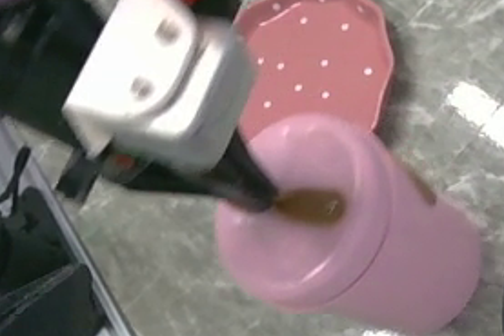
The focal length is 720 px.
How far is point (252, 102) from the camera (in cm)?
62.5
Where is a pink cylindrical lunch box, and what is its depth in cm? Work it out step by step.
Position in the image: (379, 244)
Opposite edges: (320, 311), (389, 151)
Span in pixels = √((389 − 320)² + (311 − 151)²) = 174 px
Real span ≈ 9.2 cm
Depth = focal length × real span ÷ span in pixels = 720 × 9.2 ÷ 174 = 38.1 cm
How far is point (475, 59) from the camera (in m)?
0.53
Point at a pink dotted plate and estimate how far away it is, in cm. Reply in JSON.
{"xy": [315, 53], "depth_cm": 60.2}
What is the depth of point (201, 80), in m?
0.21
